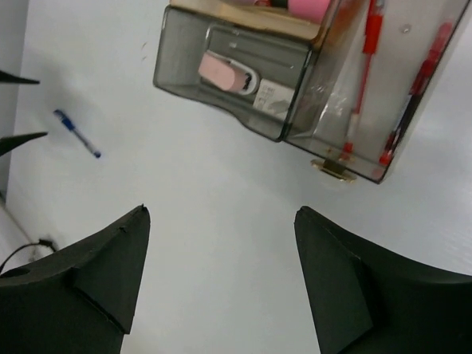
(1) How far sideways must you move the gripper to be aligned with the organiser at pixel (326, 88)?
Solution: For the fingers to line up with the organiser at pixel (326, 88), the hand should shift 9.1 cm to the right.
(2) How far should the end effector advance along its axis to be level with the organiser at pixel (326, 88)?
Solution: Ignoring sideways offset, the organiser at pixel (326, 88) is ahead of the fingertips along the tool axis by 15.1 cm.
